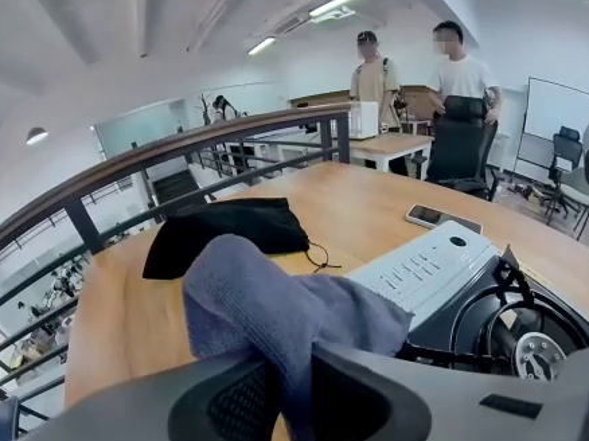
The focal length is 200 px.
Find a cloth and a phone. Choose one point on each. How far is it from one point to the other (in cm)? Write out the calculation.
Cloth: at (264, 221), depth ≈ 38.7 cm
Phone: at (422, 215), depth ≈ 39.6 cm
Gap across the image ≈ 34.3 cm
Depth gap = 39.6 − 38.7 = 0.9 cm
Straight-line distance = √(gap across the image² + depth gap²) = √(34.3² + 0.9²) = 34.3 cm
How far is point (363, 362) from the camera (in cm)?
7.4
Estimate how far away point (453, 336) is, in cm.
12.5
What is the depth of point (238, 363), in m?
0.08
